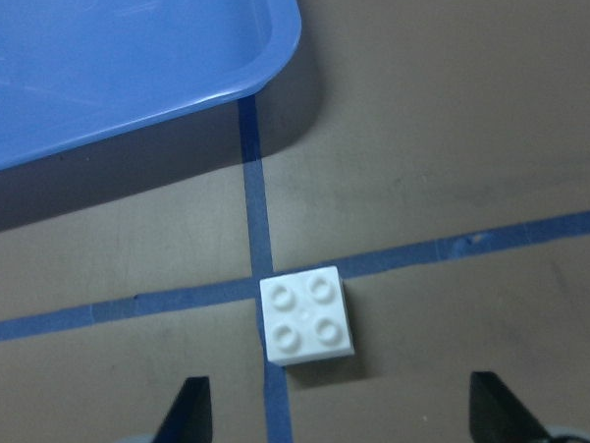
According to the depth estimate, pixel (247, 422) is 18.4 centimeters from the camera.
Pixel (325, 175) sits 22.1 centimeters from the camera.
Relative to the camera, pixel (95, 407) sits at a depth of 20.0 centimeters.
